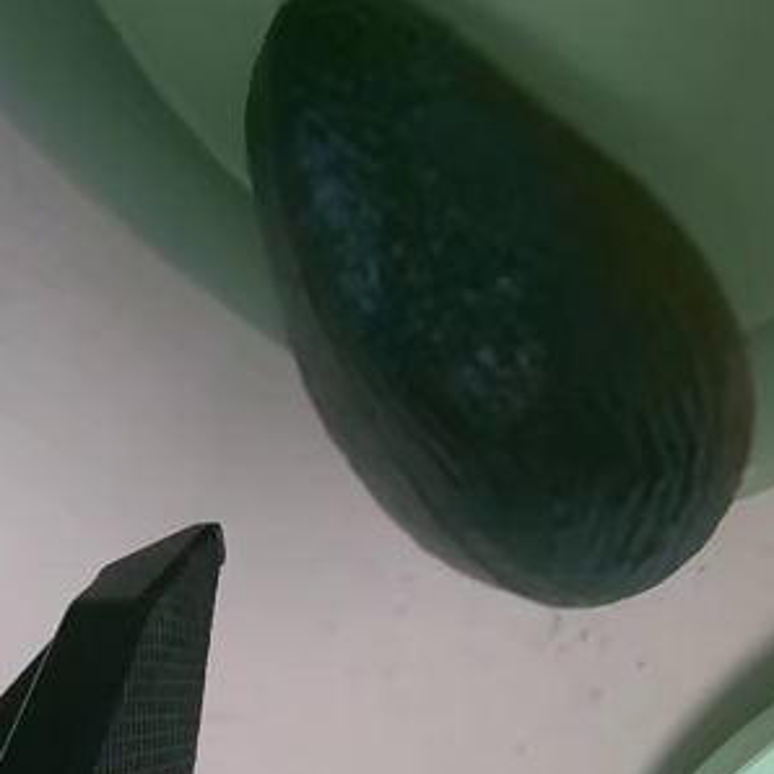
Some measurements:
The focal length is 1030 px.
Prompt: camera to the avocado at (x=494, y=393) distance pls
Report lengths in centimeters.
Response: It's about 13.6 centimeters away.

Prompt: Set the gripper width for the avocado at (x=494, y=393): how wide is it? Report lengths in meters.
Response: I'd say 0.057 meters.

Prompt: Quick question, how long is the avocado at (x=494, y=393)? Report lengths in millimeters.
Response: 96 millimeters.

